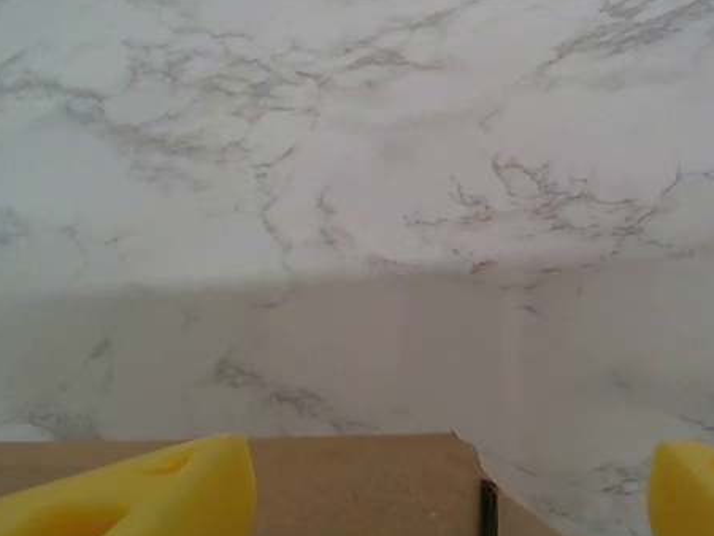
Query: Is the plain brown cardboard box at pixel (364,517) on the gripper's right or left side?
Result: Left.
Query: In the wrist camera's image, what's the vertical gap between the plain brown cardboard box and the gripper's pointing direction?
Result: Down: 2.4 cm.
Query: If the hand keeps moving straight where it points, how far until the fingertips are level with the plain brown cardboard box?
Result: 1.2 cm.
